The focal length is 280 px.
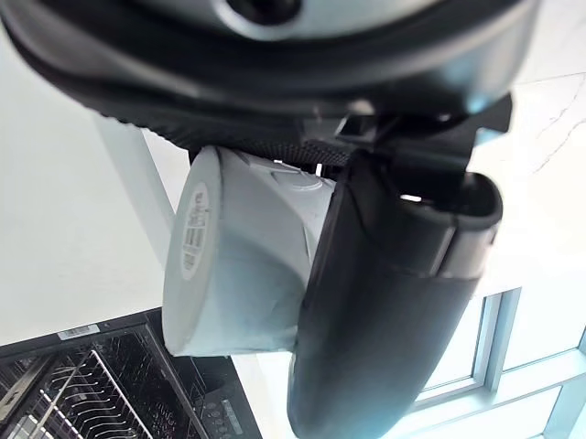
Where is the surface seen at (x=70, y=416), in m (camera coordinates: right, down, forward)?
(-0.427, 0.338, 0.496)

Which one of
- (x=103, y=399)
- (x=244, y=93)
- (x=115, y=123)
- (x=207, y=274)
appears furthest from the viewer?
(x=103, y=399)

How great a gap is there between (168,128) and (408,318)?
0.228 feet

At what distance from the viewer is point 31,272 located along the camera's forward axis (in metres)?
0.381

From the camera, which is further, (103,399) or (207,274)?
(103,399)

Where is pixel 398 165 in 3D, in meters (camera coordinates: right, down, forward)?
(0.018, -0.013, 0.054)

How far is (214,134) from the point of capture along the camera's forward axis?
0.068 metres

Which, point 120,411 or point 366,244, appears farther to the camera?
point 120,411

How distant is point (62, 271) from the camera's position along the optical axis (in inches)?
15.20

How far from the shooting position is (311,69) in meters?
0.044

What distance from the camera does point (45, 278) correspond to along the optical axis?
38.7 centimetres

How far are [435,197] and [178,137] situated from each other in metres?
0.067

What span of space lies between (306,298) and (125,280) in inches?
16.58

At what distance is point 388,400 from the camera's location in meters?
0.070

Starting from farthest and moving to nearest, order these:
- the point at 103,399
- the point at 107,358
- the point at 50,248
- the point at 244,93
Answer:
the point at 103,399 → the point at 107,358 → the point at 50,248 → the point at 244,93

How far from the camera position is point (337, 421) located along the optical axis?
0.240 feet

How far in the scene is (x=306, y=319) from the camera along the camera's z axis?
7.4cm

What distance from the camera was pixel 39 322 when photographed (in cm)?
41.2

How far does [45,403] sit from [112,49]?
0.626 metres

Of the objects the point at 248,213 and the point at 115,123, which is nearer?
the point at 248,213

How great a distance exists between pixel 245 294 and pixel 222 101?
47 mm

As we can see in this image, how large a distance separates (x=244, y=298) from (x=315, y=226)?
29 mm

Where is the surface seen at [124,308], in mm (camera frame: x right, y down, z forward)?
(-275, 119, 422)
